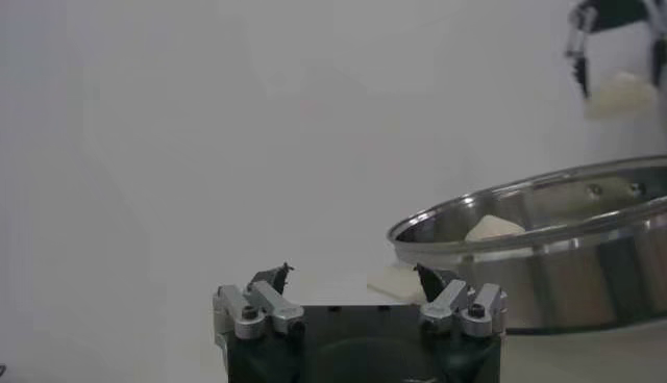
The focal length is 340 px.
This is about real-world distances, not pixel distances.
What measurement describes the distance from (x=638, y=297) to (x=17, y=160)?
0.734 meters

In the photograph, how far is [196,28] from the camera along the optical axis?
1.884 ft

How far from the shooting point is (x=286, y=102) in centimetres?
61.4

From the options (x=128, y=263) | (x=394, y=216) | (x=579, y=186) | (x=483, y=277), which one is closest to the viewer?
(x=483, y=277)

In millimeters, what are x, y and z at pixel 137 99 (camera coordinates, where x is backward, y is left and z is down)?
(-550, 321, -151)

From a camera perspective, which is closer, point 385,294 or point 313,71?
point 385,294

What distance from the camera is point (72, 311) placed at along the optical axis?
1.723 feet

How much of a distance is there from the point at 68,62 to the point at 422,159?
623 mm

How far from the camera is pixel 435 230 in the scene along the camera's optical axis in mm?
442

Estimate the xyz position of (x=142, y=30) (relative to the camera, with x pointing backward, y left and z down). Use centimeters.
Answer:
(-55.2, 31.4, -26.4)

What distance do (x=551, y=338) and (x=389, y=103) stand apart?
518 millimetres

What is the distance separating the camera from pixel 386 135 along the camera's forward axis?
66.4 cm

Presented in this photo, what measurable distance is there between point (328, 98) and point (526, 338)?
507 millimetres

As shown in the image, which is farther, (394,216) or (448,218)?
(394,216)

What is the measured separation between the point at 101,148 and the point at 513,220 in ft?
2.030

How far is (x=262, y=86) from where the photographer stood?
23.75 inches

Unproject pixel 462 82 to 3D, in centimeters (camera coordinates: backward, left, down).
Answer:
(-70.9, -26.4, -22.9)

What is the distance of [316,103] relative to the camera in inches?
24.75

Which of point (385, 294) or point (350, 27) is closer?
point (385, 294)

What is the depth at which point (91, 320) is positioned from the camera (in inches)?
20.93

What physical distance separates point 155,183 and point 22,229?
0.195 metres

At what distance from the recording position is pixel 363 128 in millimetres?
652

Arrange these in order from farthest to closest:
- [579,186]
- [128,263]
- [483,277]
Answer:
[128,263], [579,186], [483,277]
